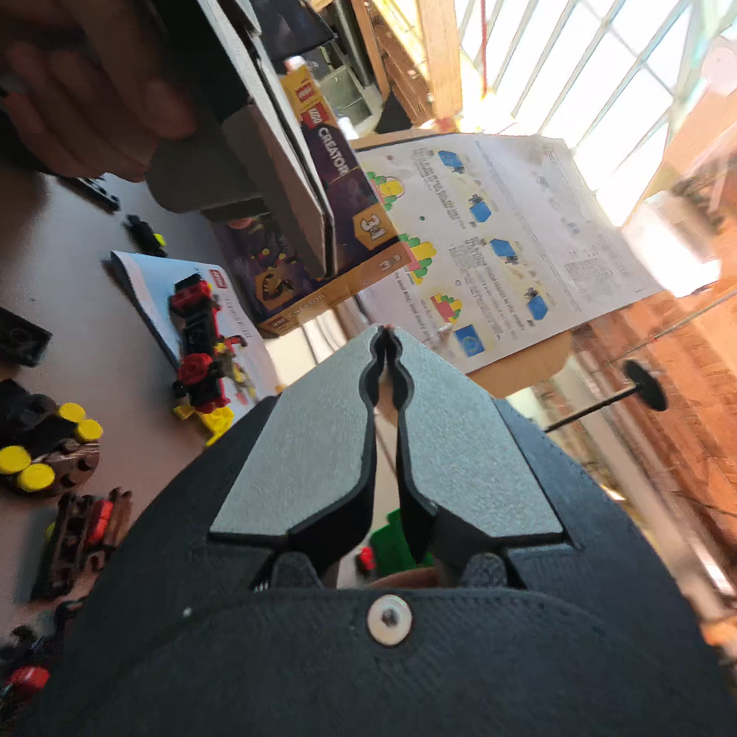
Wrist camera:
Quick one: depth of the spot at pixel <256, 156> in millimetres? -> about 137 millimeters
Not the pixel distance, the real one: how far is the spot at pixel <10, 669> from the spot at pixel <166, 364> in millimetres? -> about 129 millimeters
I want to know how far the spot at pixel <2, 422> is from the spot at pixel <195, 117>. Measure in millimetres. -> about 119 millimeters
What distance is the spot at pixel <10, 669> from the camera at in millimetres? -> about 99 millimeters
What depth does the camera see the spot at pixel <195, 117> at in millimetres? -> about 140 millimeters
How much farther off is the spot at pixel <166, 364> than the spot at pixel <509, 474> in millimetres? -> about 127 millimeters
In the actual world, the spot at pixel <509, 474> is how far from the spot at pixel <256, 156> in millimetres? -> about 136 millimeters
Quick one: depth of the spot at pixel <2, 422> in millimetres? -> about 117 millimeters
